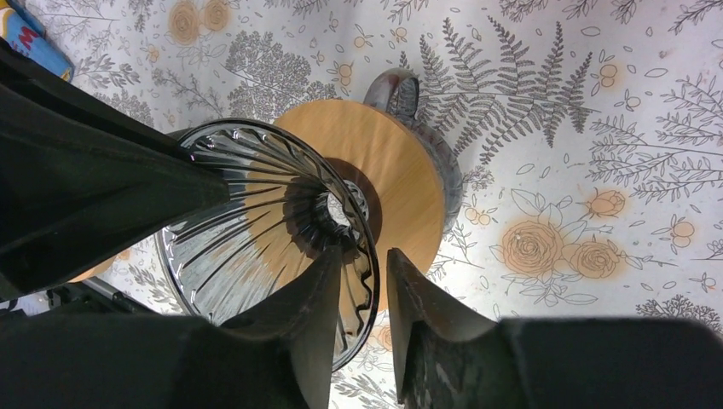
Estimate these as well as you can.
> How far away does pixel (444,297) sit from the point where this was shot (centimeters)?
I'd say 9.0 centimeters.
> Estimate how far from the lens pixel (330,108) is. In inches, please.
Looks like 7.4 inches.
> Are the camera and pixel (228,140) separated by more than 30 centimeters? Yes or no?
no
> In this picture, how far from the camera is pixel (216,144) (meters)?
Estimated at 0.149 meters.
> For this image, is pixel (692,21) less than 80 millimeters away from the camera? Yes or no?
no
